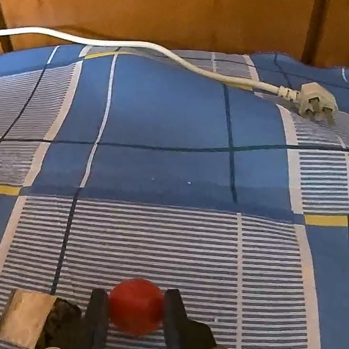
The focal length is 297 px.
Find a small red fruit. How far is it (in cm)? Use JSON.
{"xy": [137, 307], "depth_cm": 11.9}
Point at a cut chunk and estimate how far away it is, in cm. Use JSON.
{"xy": [28, 316], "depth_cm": 10.7}
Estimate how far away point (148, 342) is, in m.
0.126
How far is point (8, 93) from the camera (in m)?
0.247
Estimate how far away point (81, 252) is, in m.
0.154
